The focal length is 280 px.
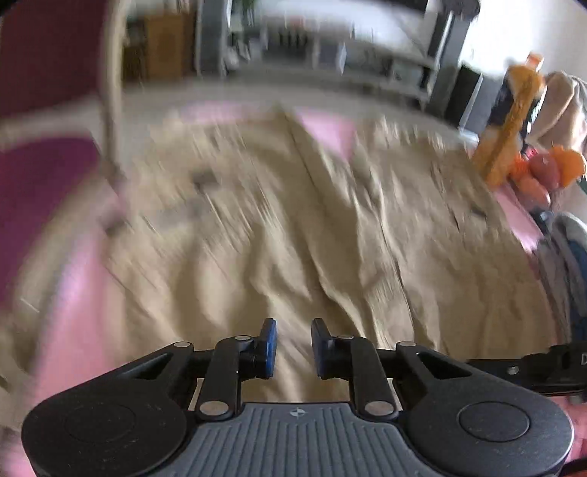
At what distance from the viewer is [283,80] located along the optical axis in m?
1.947

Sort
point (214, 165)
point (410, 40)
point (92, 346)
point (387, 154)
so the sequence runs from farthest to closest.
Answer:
1. point (410, 40)
2. point (387, 154)
3. point (214, 165)
4. point (92, 346)

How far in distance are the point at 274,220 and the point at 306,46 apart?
207.4cm

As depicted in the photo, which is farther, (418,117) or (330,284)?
(418,117)

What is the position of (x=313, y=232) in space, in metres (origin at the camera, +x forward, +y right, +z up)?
(0.263, 0.018, 0.006)

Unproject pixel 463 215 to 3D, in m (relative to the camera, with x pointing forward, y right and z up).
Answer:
(0.328, 0.226, 0.034)

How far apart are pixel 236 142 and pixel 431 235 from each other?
277 mm

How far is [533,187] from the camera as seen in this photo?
0.350m

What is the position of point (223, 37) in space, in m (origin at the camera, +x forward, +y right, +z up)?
(1.645, -0.516, 1.491)

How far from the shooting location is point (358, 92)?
2004 millimetres

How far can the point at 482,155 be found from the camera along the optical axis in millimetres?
389

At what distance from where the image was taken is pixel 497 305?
23.0cm

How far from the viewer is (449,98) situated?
1.854 metres

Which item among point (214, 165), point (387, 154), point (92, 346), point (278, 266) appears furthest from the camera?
point (387, 154)

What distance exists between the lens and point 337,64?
1.758 metres

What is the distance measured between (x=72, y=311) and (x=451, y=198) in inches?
17.99

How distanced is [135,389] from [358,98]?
85.79 inches

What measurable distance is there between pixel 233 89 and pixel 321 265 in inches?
72.59

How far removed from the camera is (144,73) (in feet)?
5.462

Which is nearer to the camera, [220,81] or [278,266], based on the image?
[278,266]

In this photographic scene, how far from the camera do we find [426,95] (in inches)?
71.71

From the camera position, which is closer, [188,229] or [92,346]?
[92,346]

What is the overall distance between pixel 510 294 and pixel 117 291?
38.8 cm
